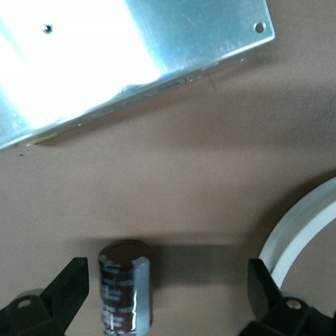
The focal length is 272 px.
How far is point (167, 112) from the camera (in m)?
0.15
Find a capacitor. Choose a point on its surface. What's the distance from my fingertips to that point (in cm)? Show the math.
Where the fingertips would meet: at (167, 273), depth ~ 16.4 cm
Capacitor: at (126, 291), depth ~ 13.8 cm
Forward = object depth - fingertip depth = 13.8 - 16.4 = -2.6 cm
Right of the fingertips ~ -2.0 cm
Down from the fingertips ~ 0.0 cm
Straight-line distance = sqrt(forward**2 + right**2 + down**2) = sqrt((-2.6)**2 + (-2.0)**2 + 0.0**2) = 3.3 cm
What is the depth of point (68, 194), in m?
0.16
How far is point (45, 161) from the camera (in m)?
0.15
